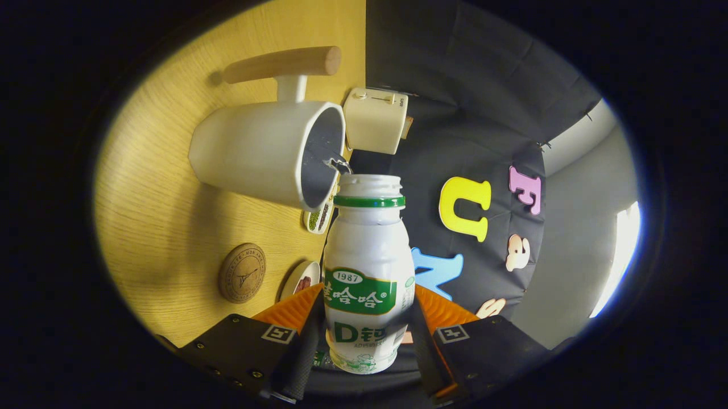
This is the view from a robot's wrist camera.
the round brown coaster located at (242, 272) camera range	17 centimeters.
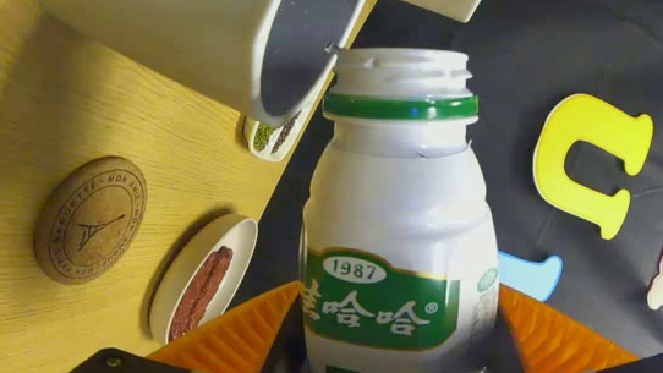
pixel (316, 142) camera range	72 centimeters.
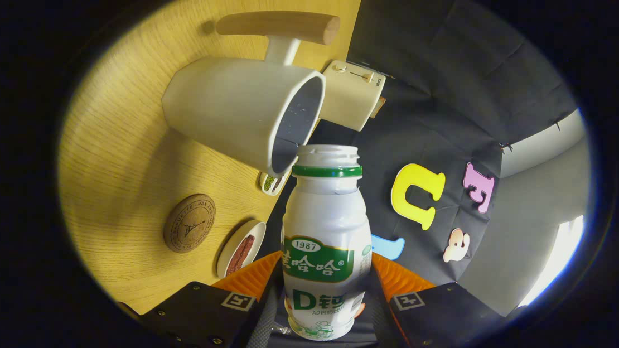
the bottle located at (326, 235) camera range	8 centimeters.
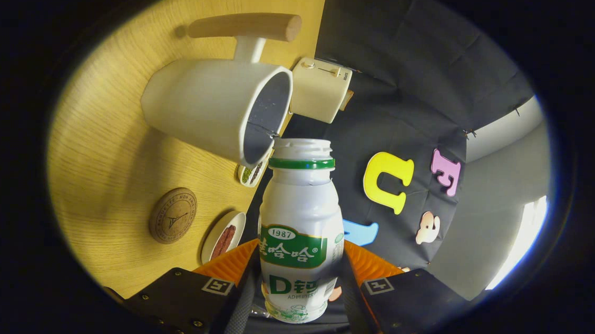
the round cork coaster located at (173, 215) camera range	17 centimeters.
